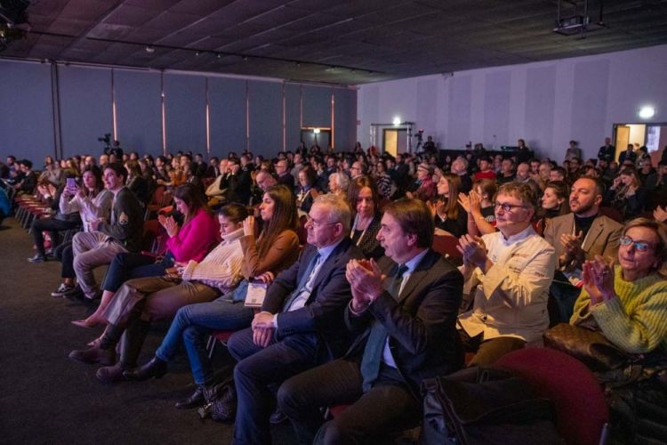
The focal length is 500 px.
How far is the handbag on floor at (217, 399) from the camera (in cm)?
289.1
